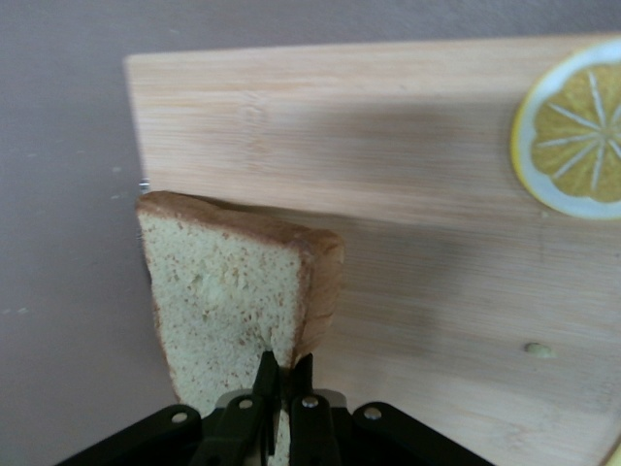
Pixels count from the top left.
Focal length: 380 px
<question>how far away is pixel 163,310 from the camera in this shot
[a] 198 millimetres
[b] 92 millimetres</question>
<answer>[a] 198 millimetres</answer>
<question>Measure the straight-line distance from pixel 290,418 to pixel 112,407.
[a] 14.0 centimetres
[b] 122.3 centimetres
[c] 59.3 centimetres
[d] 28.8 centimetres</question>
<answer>[d] 28.8 centimetres</answer>
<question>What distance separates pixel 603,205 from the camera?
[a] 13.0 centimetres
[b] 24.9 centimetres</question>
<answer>[a] 13.0 centimetres</answer>
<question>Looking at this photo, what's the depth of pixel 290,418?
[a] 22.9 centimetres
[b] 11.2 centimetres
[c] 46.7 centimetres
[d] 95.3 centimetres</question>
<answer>[b] 11.2 centimetres</answer>
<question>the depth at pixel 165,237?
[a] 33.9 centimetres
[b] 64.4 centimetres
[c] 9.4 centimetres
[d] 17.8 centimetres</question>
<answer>[d] 17.8 centimetres</answer>
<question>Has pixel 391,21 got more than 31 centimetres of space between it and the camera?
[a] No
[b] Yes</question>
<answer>[a] No</answer>
